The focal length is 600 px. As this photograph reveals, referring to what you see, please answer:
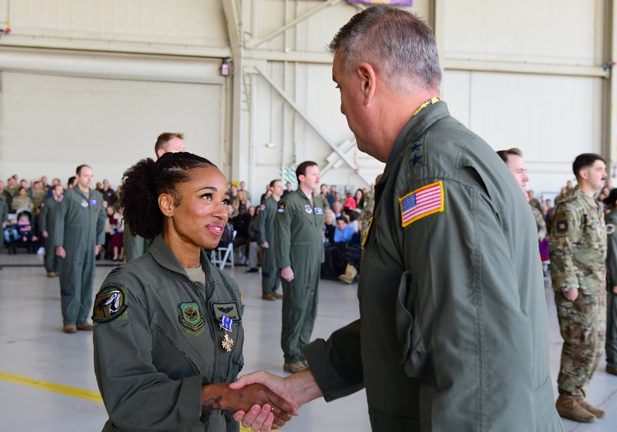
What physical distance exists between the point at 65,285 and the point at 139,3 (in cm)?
1326

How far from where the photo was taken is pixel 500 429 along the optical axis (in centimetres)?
114

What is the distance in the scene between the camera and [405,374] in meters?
1.38

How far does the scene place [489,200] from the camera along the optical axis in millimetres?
1249

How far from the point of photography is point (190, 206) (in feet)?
7.06

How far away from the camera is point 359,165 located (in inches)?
734

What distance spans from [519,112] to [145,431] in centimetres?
1919

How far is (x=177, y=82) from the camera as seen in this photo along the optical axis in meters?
18.6

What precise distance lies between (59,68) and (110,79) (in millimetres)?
1460

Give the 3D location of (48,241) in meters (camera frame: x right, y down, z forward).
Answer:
(-5.19, 0.51, 12.03)

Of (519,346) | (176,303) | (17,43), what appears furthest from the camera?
(17,43)

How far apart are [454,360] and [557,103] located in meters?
19.9

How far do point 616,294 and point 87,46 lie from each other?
1641cm

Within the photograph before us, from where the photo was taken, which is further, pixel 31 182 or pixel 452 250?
pixel 31 182

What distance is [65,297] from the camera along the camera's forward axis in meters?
7.14

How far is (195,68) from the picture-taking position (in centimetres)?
1846

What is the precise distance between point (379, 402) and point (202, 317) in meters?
0.76

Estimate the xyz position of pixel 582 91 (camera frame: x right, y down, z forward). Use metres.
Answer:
(8.67, -3.96, 19.16)

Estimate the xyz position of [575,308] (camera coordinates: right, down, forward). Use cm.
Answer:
(202, 70, 457)

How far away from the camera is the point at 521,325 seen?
1172 mm

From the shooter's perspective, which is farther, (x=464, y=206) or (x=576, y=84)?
(x=576, y=84)

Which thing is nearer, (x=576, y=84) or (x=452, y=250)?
(x=452, y=250)

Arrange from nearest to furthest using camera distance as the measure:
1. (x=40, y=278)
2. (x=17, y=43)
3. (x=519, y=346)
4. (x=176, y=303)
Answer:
(x=519, y=346) < (x=176, y=303) < (x=40, y=278) < (x=17, y=43)
